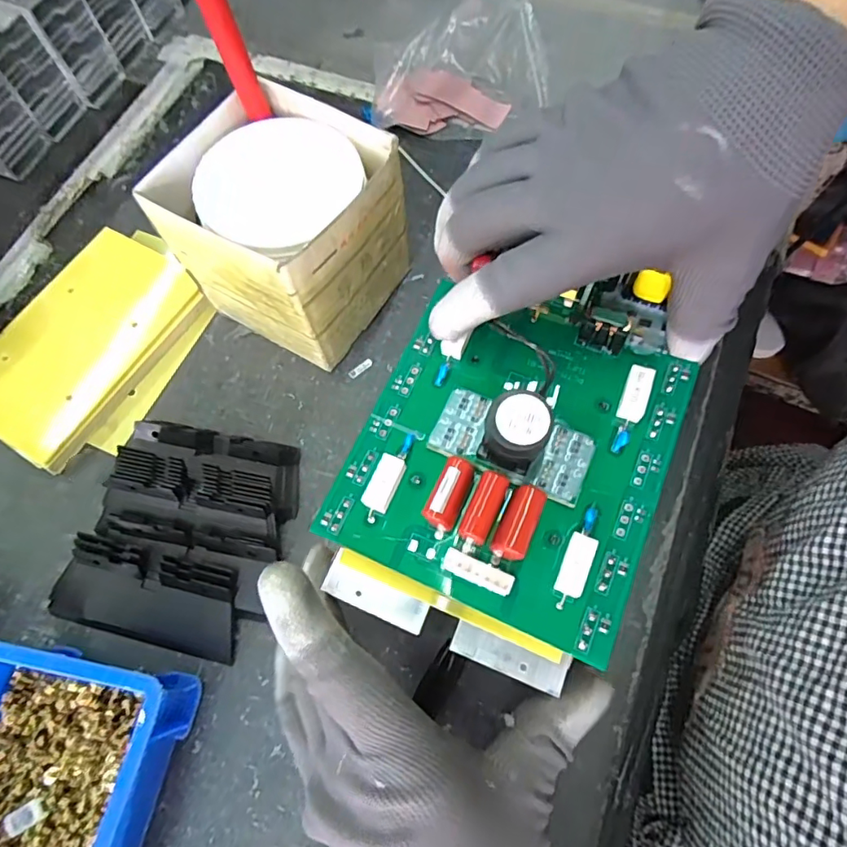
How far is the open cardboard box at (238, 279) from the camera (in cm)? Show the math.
Edges: (182, 139), (390, 298)
True span: about 17.0 cm
Span in the image = sqrt((390 - 182)^2 + (298 - 139)^2) = 262 px
Focal length: about 530 px
Depth = focal length * true span / span in the image = 530 * 17.0 / 262 = 34.4 cm
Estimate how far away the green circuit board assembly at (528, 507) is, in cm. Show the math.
Edges: (656, 272), (527, 685)
True span: about 18.3 cm
Span in the image = sqrt((656 - 527)^2 + (685 - 272)^2) = 433 px
Depth = focal length * true span / span in the image = 530 * 18.3 / 433 = 22.4 cm
